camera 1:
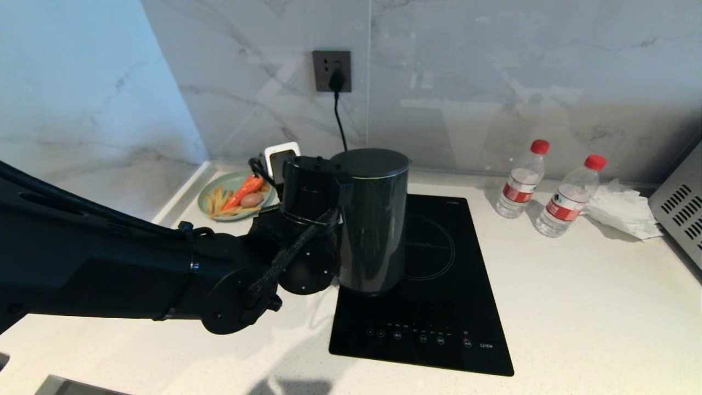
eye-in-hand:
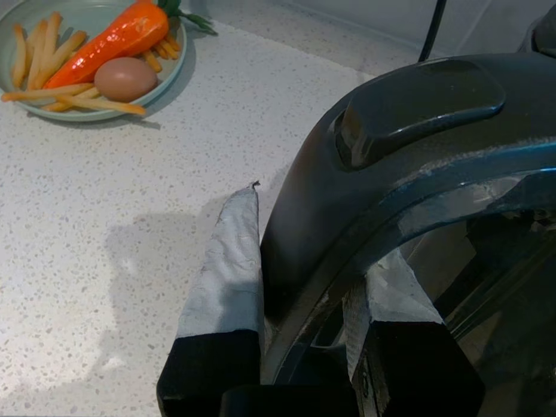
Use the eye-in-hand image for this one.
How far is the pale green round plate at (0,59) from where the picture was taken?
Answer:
0.397 m
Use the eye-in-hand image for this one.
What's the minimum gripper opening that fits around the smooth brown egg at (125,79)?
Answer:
0.054 m
